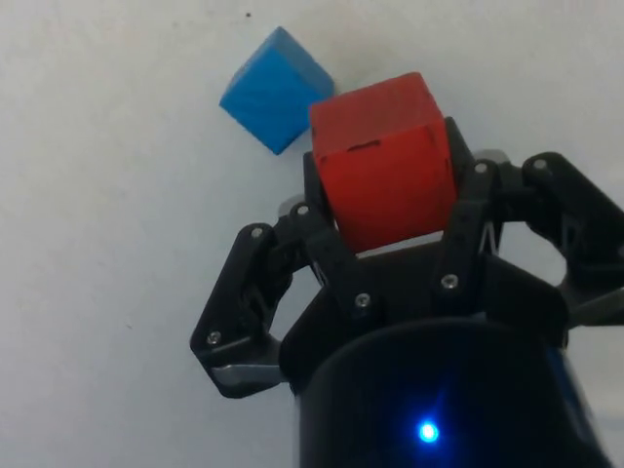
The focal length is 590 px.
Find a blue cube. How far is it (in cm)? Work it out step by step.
Pixel: (275, 91)
Edges: (246, 129), (311, 56)
Size in the image = √((311 - 246)² + (129 - 56)²) = 98 px
Real size ≈ 6.4 cm
Depth = focal length × real size / size in the image = 590 × 6.4 / 98 = 38.5 cm
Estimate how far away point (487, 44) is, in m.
0.379
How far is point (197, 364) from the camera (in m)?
0.547
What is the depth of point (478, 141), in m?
0.415
